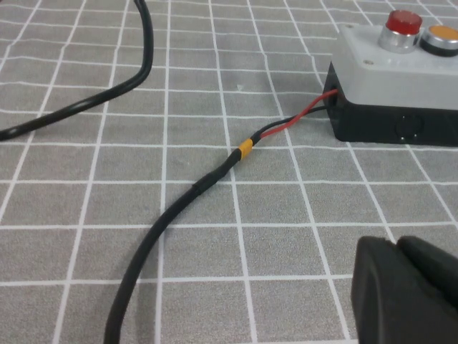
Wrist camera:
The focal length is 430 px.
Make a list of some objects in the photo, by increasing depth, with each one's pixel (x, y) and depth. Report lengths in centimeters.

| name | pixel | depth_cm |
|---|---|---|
| black cable | [117, 314] | 21.4 |
| black cable | [84, 104] | 29.8 |

